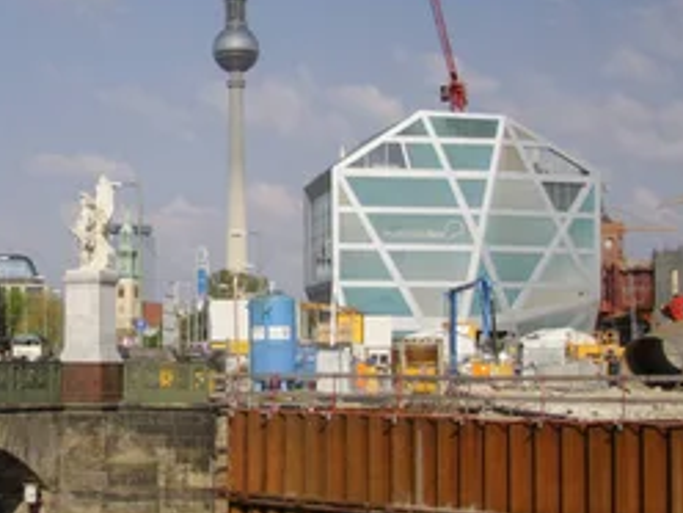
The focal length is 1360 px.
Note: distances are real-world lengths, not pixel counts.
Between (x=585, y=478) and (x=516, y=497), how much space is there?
175 centimetres

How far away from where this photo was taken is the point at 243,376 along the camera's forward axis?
133 ft

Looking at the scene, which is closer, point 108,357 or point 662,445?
point 662,445

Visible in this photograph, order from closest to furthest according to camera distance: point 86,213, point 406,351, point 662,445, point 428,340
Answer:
point 662,445 < point 86,213 < point 406,351 < point 428,340

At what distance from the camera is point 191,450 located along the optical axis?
1568 inches

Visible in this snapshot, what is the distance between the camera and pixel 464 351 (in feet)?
261

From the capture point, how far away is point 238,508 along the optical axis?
37.8 m

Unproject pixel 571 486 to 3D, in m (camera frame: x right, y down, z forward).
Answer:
(5.20, 5.27, 32.05)

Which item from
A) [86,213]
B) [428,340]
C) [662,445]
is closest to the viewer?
[662,445]

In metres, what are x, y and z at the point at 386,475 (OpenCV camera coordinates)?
(1.13, 5.56, 34.91)

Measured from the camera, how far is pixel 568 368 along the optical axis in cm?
5303

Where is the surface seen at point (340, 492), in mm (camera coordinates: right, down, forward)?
(-51, 6160, 35813)

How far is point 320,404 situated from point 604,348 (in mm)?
27943

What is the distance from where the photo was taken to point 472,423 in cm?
3348

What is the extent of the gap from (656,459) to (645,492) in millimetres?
789

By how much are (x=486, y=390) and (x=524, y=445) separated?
52.7 feet

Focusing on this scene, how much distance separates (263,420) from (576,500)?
31.3 ft

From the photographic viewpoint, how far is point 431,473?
34197mm

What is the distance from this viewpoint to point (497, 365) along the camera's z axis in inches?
2103

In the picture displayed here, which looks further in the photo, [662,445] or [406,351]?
[406,351]

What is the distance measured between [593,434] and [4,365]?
614 inches

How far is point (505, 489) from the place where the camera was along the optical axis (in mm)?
32967
